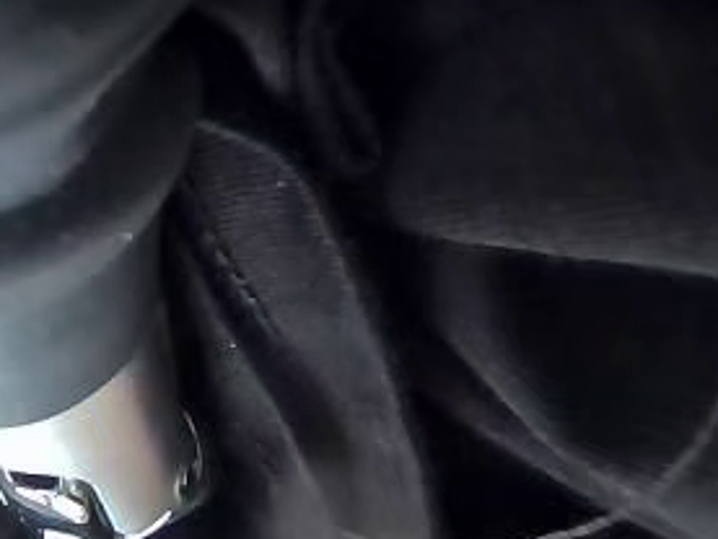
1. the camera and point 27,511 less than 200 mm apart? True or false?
True
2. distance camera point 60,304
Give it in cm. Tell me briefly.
Point 60,304 appears at a camera distance of 6.8 cm.
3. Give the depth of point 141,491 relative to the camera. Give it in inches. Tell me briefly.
Looking through the camera, point 141,491 is about 4.2 in away.
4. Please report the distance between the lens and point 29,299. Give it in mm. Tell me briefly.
The range from the camera to point 29,299 is 65 mm.
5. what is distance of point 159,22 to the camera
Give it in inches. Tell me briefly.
The camera is separated from point 159,22 by 1.9 in.
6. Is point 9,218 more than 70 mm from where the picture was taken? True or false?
False
